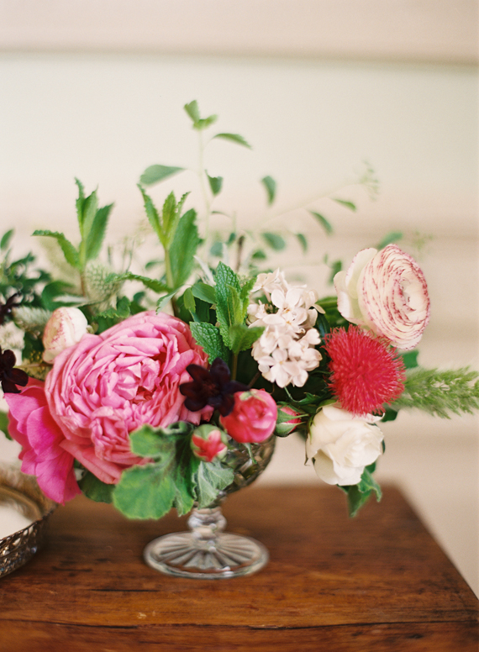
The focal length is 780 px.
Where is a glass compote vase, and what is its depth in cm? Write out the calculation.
Position in the image: (211, 527)
Edge pixels: (184, 575), (275, 438)
Apparent size = sqrt((275 - 184)^2 + (575 - 438)^2) = 164 px
True size ≈ 11.4 cm
Distance = focal length * true size / apparent size = 780 * 11.4 / 164 = 54.2 cm
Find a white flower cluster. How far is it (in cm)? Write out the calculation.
Position in the image: (285, 330)
Edge pixels: (278, 270), (291, 383)
Apparent size = sqrt((291 - 278)^2 + (383 - 270)^2) = 114 px
True size ≈ 6.4 cm
Distance = focal length * true size / apparent size = 780 * 6.4 / 114 = 43.8 cm
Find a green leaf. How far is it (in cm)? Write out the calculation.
Position in the image: (227, 300)
Edge pixels: (225, 265), (228, 345)
Apparent size = sqrt((228 - 225)^2 + (345 - 265)^2) = 80 px
True size ≈ 4.7 cm
Distance = focal length * true size / apparent size = 780 * 4.7 / 80 = 45.8 cm
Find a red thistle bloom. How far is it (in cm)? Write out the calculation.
Position in the image: (363, 370)
Edge pixels: (339, 328), (383, 412)
Apparent size = sqrt((383 - 339)^2 + (412 - 328)^2) = 95 px
True size ≈ 5.4 cm
Distance = focal length * true size / apparent size = 780 * 5.4 / 95 = 44.3 cm
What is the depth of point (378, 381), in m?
0.441
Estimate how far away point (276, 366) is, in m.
0.434
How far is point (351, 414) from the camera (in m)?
0.454
